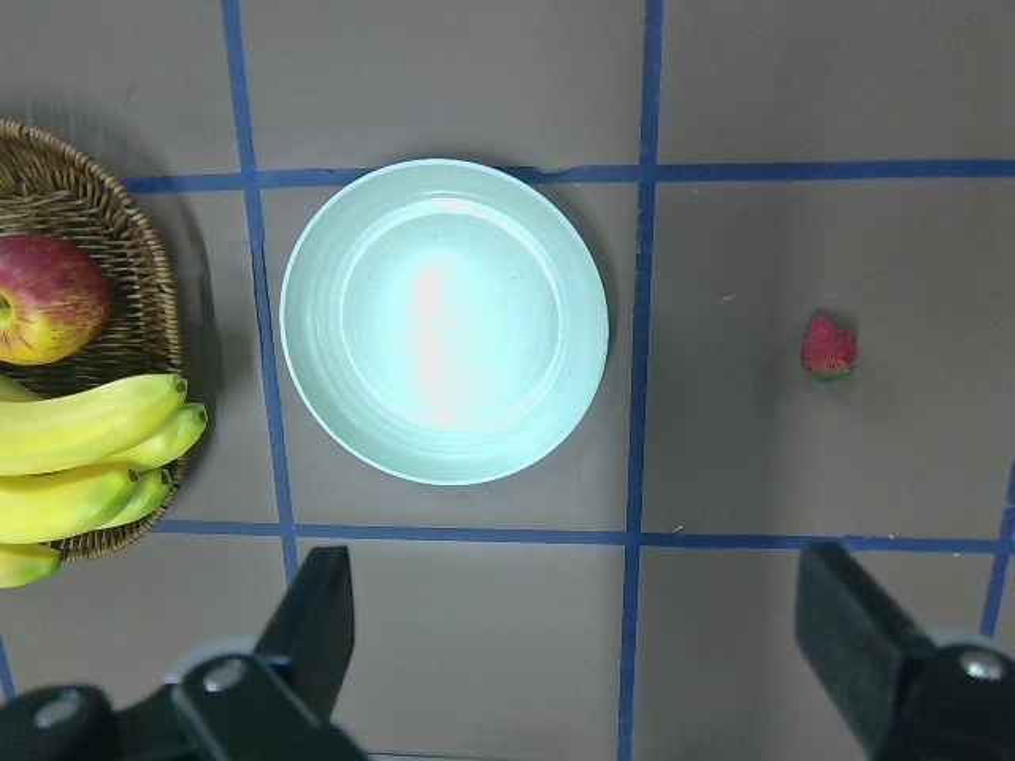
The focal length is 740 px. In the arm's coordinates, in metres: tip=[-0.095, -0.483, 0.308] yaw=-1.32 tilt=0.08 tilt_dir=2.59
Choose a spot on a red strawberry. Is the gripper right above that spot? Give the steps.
Red strawberry: at (830, 349)
Where the gripper would land: (580, 313)
Gap right in the picture ≈ 0.144 m
Gap up in the picture ≈ -0.018 m
Picture right, in the arm's axes = (cos(yaw), sin(yaw)) = (cos(-1.32), sin(-1.32)) = (0.248, -0.969)
Picture up, in the arm's axes = (-sin(yaw), cos(yaw)) = (0.969, 0.248)
Move = gap right × picture right + gap up × picture up = 0.144 × (0.248, -0.969) + (-0.018) × (0.969, 0.248) = (0.018, -0.144) m
New position = tip + move = (-0.095, -0.483) + (0.018, -0.144) = (-0.077, -0.627) m
Distance to move = √(0.018² + (-0.144)²) = 0.145 m
Lined up (within 0.02 m)? 0.145 ≥ 0.02, so no
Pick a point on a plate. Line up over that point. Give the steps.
Plate: at (446, 321)
Where the gripper would land: (580, 313)
Gap right in the picture ≈ -0.082 m
Gap up in the picture ≈ -0.005 m
Picture right, in the arm's axes = (cos(yaw), sin(yaw)) = (cos(-1.32), sin(-1.32)) = (0.248, -0.969)
Picture up, in the arm's axes = (-sin(yaw), cos(yaw)) = (0.969, 0.248)
Move = gap right × picture right + gap up × picture up = -0.082 × (0.248, -0.969) + (-0.005) × (0.969, 0.248) = (-0.025, 0.078) m
New position = tip + move = (-0.095, -0.483) + (-0.025, 0.078) = (-0.120, -0.405) m
Distance to move = √((-0.025)² + 0.078²) = 0.082 m
Already lined up (within 0.02 m)? 0.082 ≥ 0.02, so no
